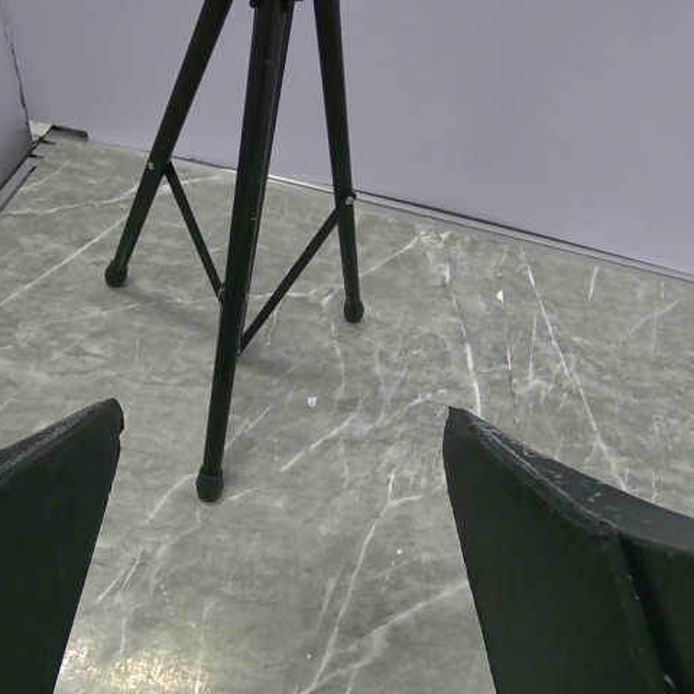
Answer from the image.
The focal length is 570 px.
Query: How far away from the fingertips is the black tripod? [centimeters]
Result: 17.3 centimetres
